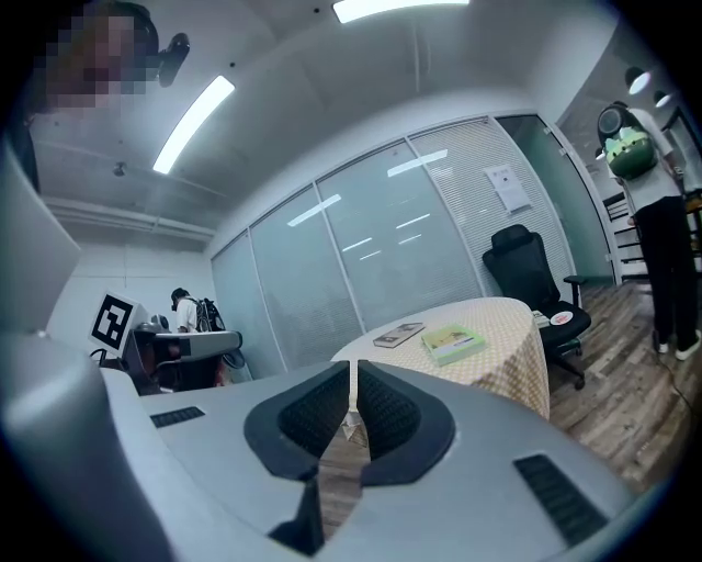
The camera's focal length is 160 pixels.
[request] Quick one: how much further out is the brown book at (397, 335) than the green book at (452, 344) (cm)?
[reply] My estimate is 32 cm.
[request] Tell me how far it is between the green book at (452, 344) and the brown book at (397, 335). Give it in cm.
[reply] ~34 cm
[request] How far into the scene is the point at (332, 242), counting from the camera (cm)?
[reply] That's 160 cm.
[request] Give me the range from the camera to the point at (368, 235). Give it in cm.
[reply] Maybe 149 cm.
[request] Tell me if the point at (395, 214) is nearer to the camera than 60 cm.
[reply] no
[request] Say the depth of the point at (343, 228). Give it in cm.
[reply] Approximately 157 cm.
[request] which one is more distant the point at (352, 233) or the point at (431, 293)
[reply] The point at (352, 233) is the farther one.
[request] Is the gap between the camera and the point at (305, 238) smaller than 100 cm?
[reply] no
